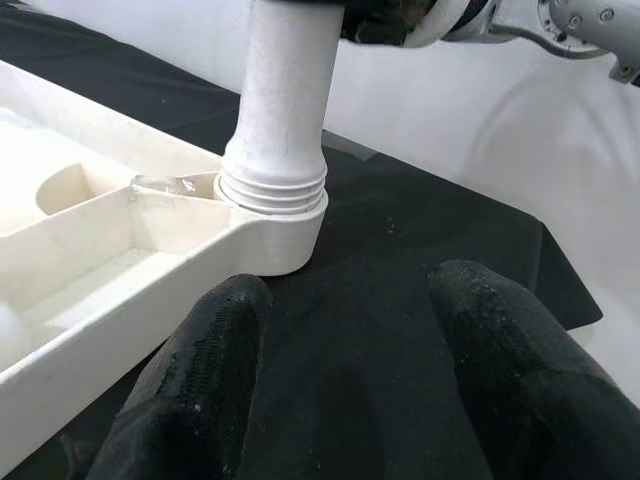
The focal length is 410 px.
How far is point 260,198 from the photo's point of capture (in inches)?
7.99

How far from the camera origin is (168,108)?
1.373 feet

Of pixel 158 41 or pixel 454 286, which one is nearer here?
pixel 454 286

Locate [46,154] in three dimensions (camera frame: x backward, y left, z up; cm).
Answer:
(-28.5, 19.8, 6.0)

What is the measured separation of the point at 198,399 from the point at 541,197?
40.6cm

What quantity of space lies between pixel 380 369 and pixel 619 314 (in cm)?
32.7

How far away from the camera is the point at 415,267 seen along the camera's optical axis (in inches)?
10.99

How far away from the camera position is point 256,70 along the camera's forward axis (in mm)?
187

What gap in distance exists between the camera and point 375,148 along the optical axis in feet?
1.465

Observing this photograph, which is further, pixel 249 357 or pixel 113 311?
pixel 113 311

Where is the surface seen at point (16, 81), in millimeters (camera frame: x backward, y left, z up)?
(-303, 232, 119)

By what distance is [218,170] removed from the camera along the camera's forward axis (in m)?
0.235

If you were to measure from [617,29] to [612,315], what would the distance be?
305 millimetres

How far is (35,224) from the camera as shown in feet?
0.568

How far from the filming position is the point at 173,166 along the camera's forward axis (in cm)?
25.9

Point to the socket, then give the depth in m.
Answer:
[273,218], 0.209 m

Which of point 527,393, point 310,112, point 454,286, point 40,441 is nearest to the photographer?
point 527,393

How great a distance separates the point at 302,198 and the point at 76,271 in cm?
12.0
